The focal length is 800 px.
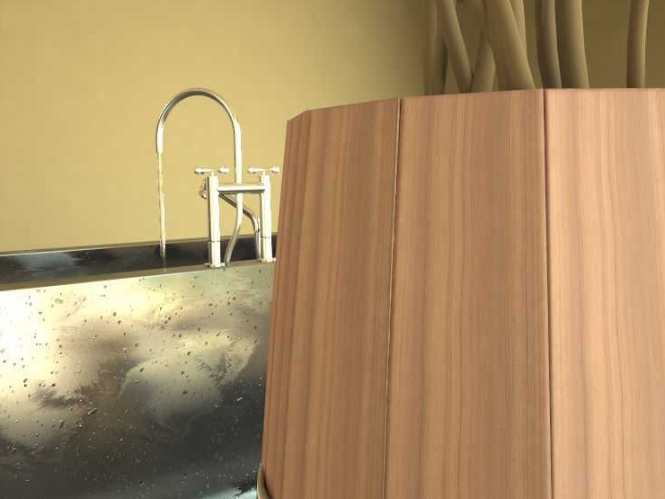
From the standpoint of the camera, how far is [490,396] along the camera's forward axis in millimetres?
260

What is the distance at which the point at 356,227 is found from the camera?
283mm

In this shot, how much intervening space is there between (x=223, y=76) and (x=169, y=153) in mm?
748

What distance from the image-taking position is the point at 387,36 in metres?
7.05

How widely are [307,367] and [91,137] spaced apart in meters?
5.26

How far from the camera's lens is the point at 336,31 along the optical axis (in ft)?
21.8

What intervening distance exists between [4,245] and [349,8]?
3487 millimetres

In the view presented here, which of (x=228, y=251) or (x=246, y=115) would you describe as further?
(x=246, y=115)

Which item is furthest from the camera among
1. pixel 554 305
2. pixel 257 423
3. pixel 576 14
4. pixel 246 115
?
pixel 246 115

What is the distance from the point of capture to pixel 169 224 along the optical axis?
5.67 m

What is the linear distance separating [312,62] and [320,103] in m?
0.34

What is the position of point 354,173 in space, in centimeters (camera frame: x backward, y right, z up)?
(-29, 1, 3)

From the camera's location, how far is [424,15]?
0.36 meters

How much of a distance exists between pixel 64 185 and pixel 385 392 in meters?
5.20

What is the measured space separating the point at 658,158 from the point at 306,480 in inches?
6.6

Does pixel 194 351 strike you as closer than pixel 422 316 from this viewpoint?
No

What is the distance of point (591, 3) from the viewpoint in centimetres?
686

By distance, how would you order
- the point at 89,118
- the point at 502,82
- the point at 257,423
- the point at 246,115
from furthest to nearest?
the point at 246,115, the point at 89,118, the point at 257,423, the point at 502,82

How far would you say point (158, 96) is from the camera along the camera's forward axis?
5.57 meters

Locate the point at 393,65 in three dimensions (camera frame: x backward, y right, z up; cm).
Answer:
(-711, 54, 164)

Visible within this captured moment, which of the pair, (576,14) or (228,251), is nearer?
(576,14)

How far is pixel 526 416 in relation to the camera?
0.84 ft

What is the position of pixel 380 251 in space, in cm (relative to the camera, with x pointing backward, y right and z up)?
(-27, 2, 0)
